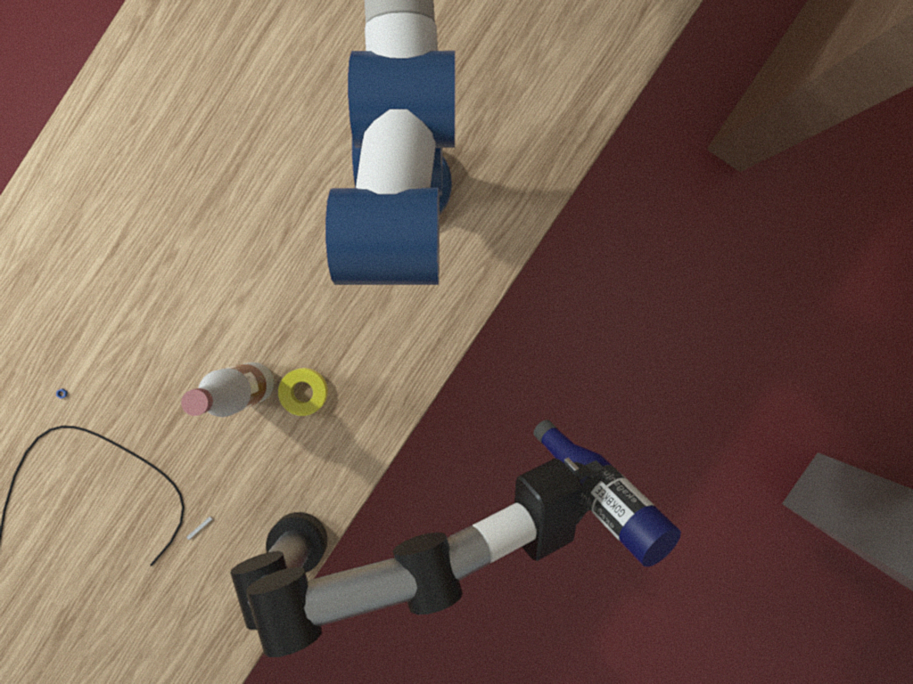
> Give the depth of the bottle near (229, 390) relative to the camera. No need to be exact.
34 inches
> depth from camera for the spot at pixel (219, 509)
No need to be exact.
41 inches
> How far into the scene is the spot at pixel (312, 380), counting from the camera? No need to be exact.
40 inches
